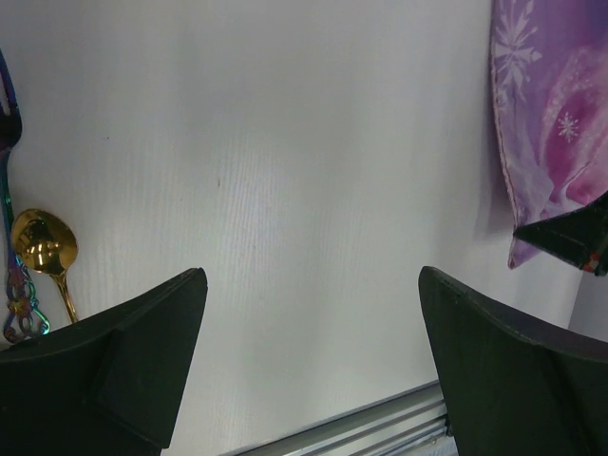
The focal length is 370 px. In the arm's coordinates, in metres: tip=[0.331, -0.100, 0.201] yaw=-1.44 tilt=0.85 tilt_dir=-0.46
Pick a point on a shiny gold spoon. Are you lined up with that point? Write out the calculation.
Shiny gold spoon: at (43, 242)
Spot straight below the gripper: (194, 215)
Offset right in the picture ≈ -0.102 m
Offset up in the picture ≈ -0.006 m
Picture right, in the arm's axes = (cos(yaw), sin(yaw)) = (cos(-1.44), sin(-1.44)) = (0.130, -0.991)
Picture up, in the arm's axes = (-sin(yaw), cos(yaw)) = (0.991, 0.130)
Move = offset right · picture right + offset up · picture up = -0.102 · (0.130, -0.991) + (-0.006) · (0.991, 0.130) = (-0.019, 0.100) m
Target = tip + move = (0.331, -0.100) + (-0.019, 0.100) = (0.312, 0.000) m
Distance to move = √((-0.019)² + 0.100²) = 0.102 m
Lined up (within 0.02 m)? 0.102 ≥ 0.02, so no
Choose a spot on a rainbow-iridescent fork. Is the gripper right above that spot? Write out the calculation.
Rainbow-iridescent fork: at (9, 129)
Spot straight below the gripper: (194, 215)
Offset right in the picture ≈ -0.110 m
Offset up in the picture ≈ 0.065 m
Picture right, in the arm's axes = (cos(yaw), sin(yaw)) = (cos(-1.44), sin(-1.44)) = (0.130, -0.991)
Picture up, in the arm's axes = (-sin(yaw), cos(yaw)) = (0.991, 0.130)
Move = offset right · picture right + offset up · picture up = -0.110 · (0.130, -0.991) + 0.065 · (0.991, 0.130) = (0.050, 0.117) m
Target = tip + move = (0.331, -0.100) + (0.050, 0.117) = (0.381, 0.017) m
Distance to move = √(0.050² + 0.117²) = 0.127 m
Lined up (within 0.02 m)? 0.127 ≥ 0.02, so no
